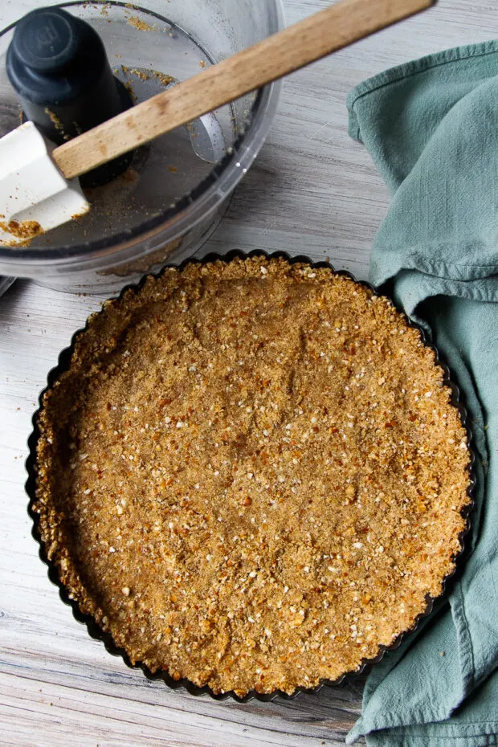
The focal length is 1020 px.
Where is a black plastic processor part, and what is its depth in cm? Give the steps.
Pixel: (66, 80)
Edge pixels: (32, 11), (112, 178)
Apparent size = sqrt((112 - 32)**2 + (178 - 11)**2) = 185 px
Physical size ~ 8.9 cm
Distance from the camera = focal length * physical size / apparent size = 1020 * 8.9 / 185 = 49.1 cm
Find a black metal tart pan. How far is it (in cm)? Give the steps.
Pixel: (106, 635)
Edge pixels: (71, 606), (440, 359)
Apparent size = sqrt((440 - 71)**2 + (606 - 359)**2) = 444 px
Physical size ~ 24.4 cm
Distance from the camera = focal length * physical size / apparent size = 1020 * 24.4 / 444 = 56.1 cm
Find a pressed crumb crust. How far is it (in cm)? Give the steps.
Pixel: (252, 475)
Edge pixels: (111, 302), (390, 642)
Apparent size = sqrt((390 - 111)**2 + (642 - 302)**2) = 440 px
Physical size ~ 24.8 cm
Distance from the camera = focal length * physical size / apparent size = 1020 * 24.8 / 440 = 57.5 cm
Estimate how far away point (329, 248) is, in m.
0.616
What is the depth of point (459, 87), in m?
0.584
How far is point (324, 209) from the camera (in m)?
0.617
